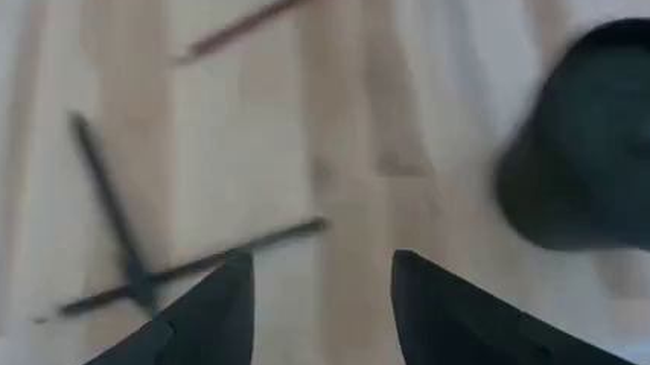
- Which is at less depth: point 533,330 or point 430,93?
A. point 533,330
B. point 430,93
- A
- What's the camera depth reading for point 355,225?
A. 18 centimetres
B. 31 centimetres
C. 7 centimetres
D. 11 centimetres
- B
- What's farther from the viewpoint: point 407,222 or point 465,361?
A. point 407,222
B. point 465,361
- A
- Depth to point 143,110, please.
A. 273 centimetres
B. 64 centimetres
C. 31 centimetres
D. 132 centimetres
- C
